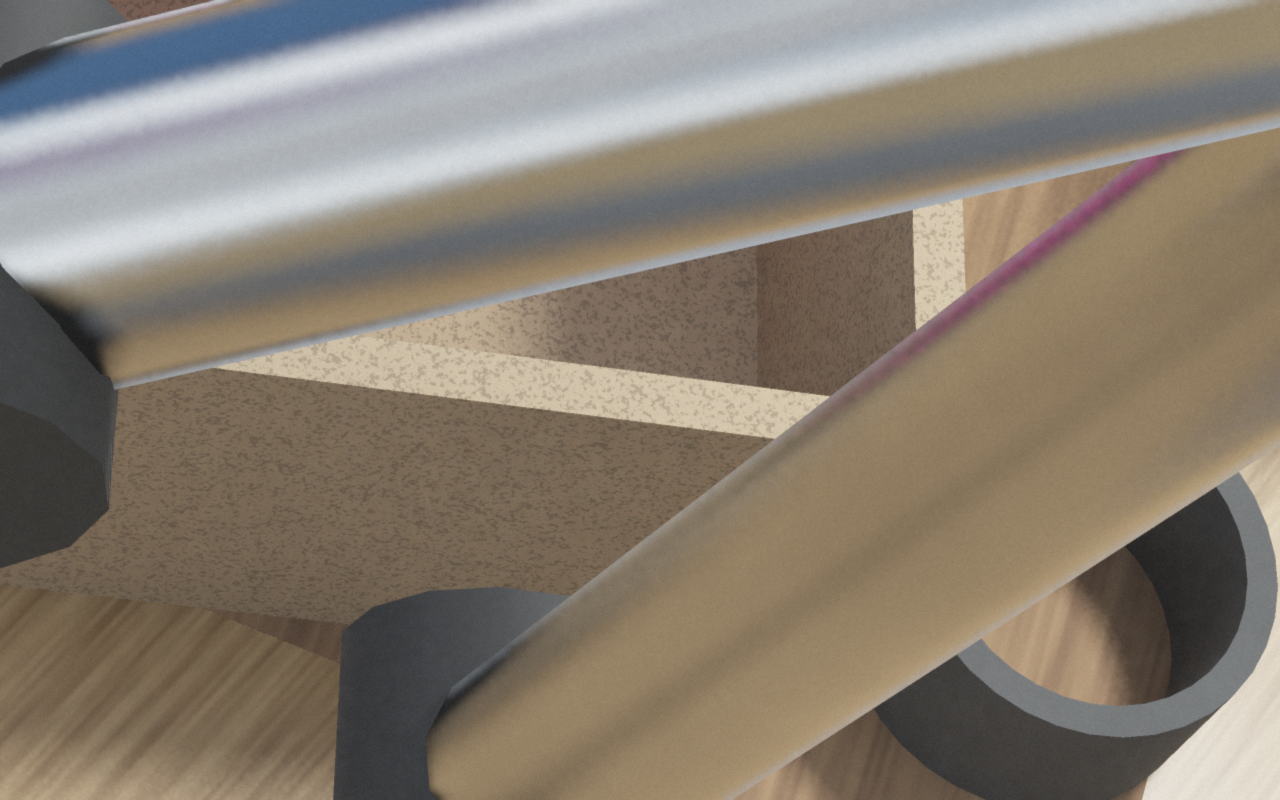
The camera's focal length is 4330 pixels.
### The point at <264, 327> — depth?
about 56.1 centimeters

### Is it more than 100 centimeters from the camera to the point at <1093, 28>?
no

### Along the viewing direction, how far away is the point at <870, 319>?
about 96.6 centimeters

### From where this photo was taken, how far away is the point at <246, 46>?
about 55.2 centimeters

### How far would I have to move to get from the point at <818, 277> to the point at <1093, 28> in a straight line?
about 49.0 centimeters

